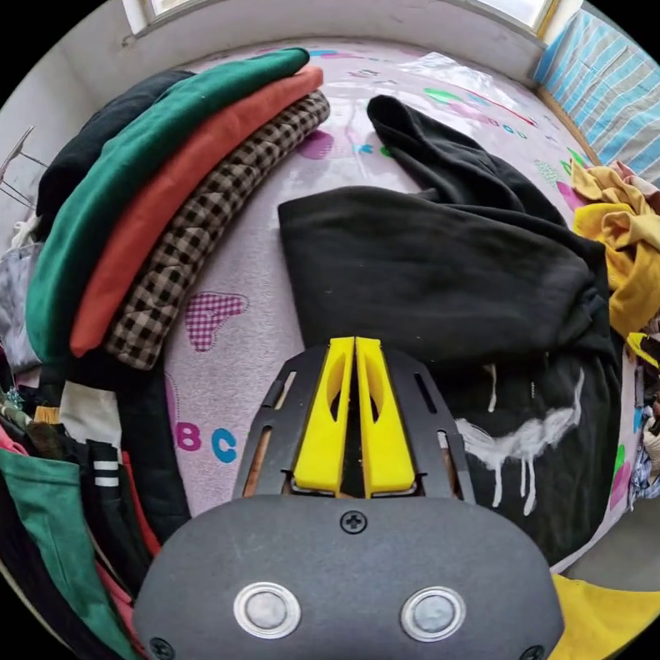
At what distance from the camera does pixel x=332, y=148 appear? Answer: About 36.2 cm from the camera.
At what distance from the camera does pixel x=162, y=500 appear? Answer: About 21.3 cm from the camera.
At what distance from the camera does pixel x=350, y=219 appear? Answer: About 26.6 cm from the camera.
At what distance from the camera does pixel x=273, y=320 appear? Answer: About 28.4 cm from the camera.
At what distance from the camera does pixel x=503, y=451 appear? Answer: About 23.3 cm from the camera.
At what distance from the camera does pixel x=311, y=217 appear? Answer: About 27.5 cm from the camera.
